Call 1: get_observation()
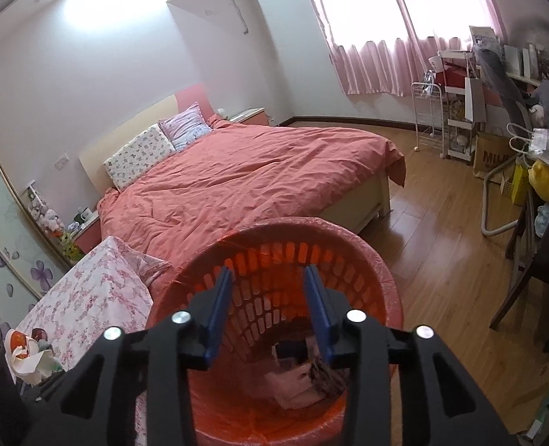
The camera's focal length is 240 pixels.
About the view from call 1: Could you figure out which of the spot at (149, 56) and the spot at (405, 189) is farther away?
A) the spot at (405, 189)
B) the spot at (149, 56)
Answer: B
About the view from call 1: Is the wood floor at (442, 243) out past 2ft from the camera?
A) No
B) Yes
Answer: B
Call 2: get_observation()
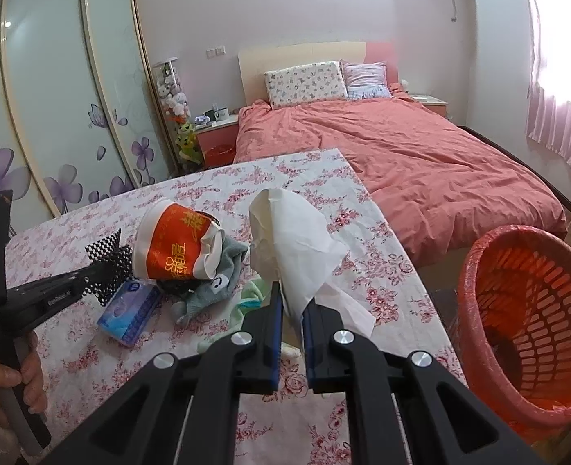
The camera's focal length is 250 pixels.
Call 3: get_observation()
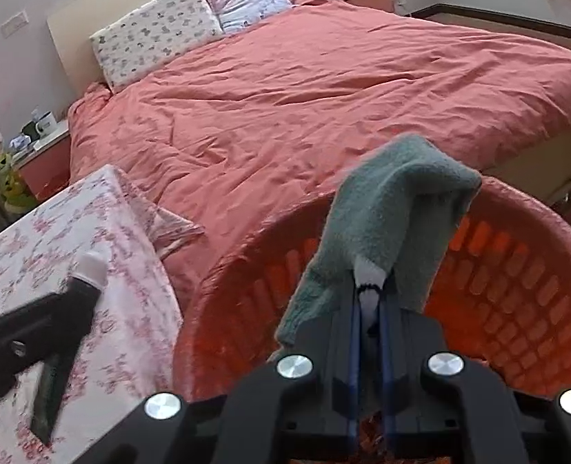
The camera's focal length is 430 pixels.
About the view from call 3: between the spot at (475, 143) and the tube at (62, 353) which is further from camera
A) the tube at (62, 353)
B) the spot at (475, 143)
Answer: B
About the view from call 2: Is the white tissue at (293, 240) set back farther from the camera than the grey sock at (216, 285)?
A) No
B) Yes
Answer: A
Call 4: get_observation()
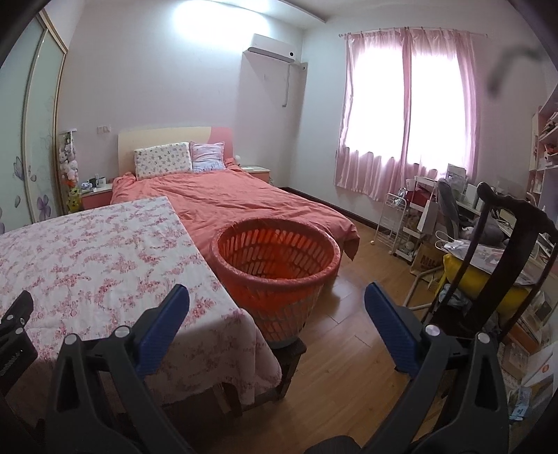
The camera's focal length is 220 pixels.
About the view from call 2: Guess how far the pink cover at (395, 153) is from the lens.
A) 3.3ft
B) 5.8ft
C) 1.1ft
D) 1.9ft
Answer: A
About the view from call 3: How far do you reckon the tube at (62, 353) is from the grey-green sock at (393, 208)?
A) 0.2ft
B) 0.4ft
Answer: B
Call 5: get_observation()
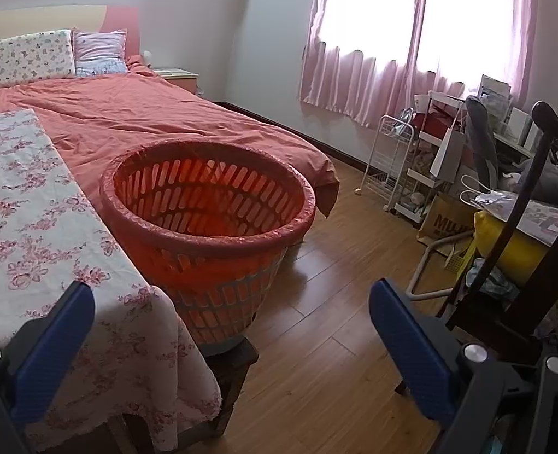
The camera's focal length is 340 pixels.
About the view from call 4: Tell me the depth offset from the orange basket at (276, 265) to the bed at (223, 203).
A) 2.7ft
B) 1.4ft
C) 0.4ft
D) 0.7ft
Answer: A
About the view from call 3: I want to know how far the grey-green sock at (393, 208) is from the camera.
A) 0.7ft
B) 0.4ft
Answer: B
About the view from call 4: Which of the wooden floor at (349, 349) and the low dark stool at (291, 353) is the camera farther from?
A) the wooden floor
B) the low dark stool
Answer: A
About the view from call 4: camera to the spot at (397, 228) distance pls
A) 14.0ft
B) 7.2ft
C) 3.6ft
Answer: B
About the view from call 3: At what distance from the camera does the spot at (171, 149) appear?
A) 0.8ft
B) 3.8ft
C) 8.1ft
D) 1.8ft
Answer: B
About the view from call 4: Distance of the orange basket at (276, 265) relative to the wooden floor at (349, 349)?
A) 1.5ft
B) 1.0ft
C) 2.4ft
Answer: C
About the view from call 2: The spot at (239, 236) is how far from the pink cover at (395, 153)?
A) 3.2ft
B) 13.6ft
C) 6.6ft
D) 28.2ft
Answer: A
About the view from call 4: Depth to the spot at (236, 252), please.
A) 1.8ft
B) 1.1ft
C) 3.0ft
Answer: A
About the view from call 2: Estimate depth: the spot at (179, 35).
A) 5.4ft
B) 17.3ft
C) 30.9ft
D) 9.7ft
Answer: A
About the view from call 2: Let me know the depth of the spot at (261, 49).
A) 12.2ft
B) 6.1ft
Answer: B
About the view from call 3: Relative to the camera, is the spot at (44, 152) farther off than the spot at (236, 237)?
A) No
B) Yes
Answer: B
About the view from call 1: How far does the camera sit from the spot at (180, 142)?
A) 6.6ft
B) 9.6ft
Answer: A
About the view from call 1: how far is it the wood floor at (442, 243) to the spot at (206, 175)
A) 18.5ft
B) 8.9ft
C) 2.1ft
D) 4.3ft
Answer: D
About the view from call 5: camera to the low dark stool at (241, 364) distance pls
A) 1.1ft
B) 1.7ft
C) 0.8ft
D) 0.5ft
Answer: B
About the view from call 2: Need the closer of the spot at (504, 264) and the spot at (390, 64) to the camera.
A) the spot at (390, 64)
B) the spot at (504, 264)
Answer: B
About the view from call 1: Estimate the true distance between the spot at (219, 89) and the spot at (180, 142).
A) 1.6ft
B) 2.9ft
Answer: B
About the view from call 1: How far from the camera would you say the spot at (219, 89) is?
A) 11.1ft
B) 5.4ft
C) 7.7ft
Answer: C
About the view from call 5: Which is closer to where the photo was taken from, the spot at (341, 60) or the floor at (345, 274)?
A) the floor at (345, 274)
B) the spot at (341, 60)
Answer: A
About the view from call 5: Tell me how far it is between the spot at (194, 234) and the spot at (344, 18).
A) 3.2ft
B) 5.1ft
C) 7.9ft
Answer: C
